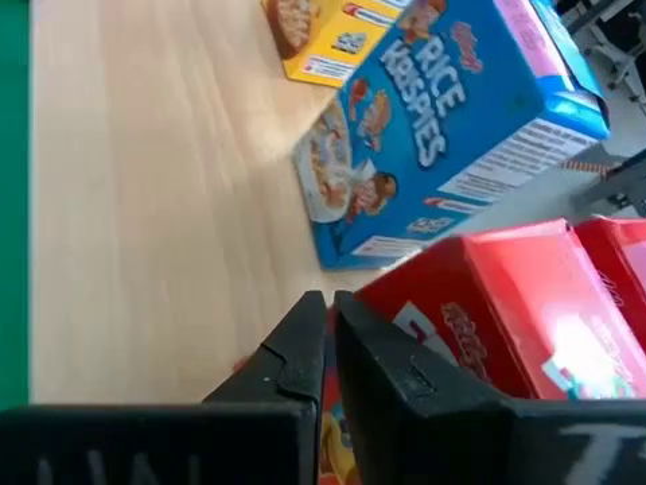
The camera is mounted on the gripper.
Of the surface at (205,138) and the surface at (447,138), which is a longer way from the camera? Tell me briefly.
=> The surface at (205,138), I'd say.
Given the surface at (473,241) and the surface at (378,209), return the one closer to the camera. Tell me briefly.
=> The surface at (473,241) is closest.
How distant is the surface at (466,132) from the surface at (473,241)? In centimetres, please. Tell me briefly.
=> I get 7.5 cm.
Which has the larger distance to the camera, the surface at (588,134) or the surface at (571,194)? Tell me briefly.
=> The surface at (571,194), I'd say.
